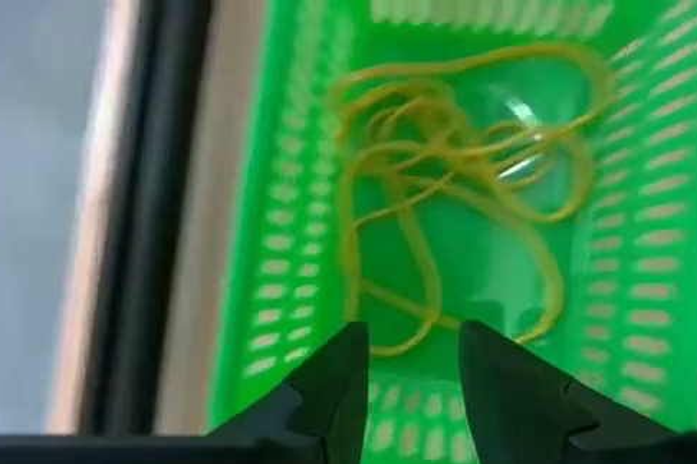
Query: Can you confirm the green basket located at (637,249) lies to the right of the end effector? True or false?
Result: true
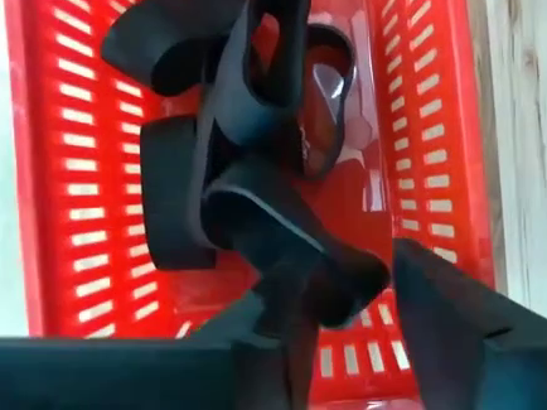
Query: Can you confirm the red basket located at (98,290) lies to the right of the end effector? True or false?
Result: false
